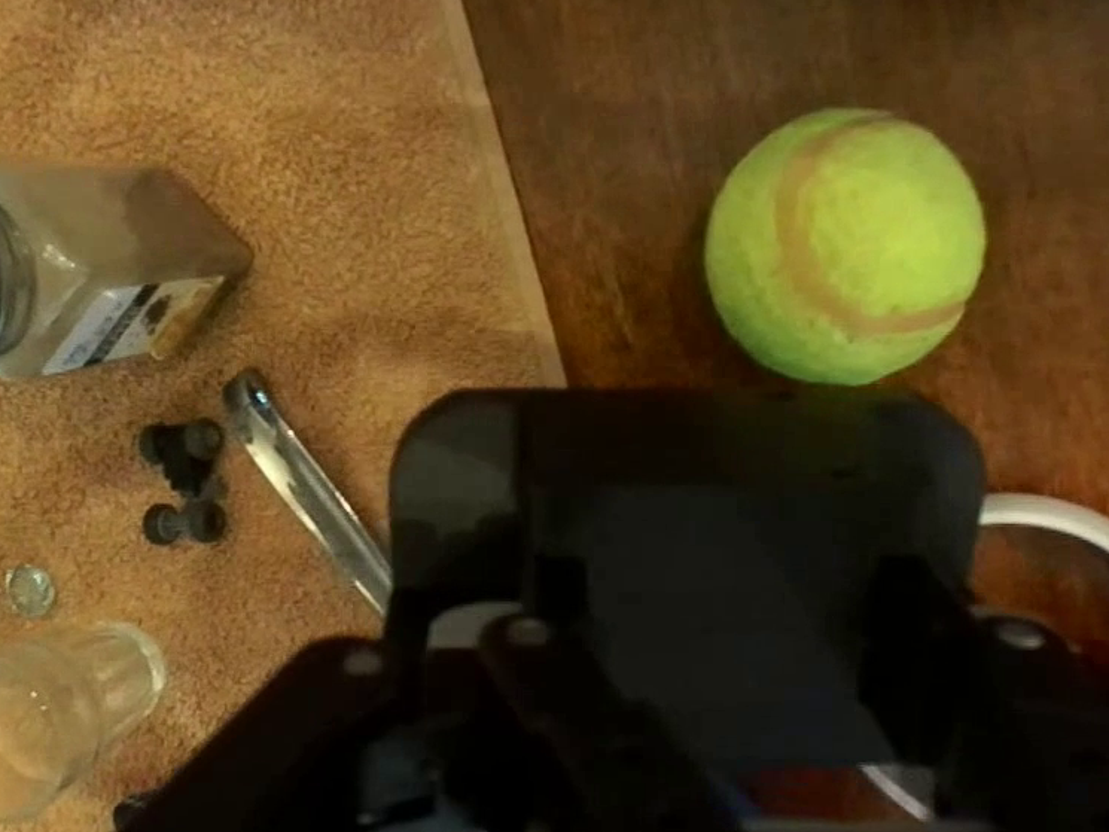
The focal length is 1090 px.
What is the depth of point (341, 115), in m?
0.316
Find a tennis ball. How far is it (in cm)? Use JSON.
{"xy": [846, 235], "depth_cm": 23.8}
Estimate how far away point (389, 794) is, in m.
0.115
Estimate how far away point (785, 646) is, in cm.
15.3
